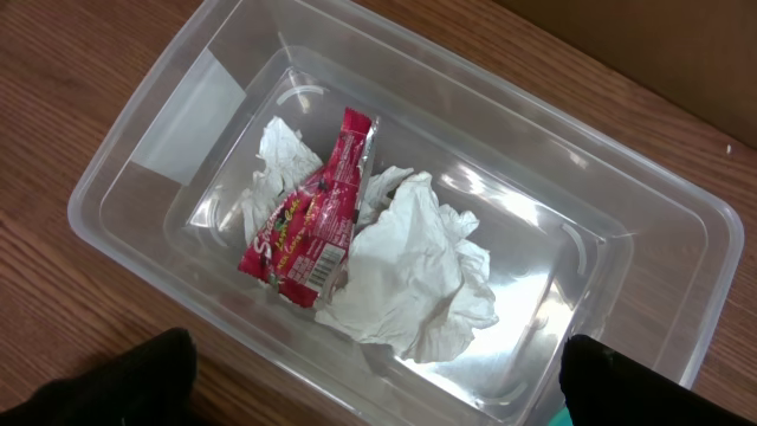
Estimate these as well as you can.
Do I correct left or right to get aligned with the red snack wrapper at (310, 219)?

left

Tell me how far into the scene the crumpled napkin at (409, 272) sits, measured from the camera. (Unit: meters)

0.266

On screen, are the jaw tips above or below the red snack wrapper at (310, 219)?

below

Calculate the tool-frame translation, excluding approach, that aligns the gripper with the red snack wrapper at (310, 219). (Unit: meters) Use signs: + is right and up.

[-0.048, -0.049]

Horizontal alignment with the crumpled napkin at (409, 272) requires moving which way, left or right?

right

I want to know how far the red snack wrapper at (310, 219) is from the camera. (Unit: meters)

0.267

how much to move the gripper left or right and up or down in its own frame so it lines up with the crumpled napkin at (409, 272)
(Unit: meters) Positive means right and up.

[0.021, -0.081]

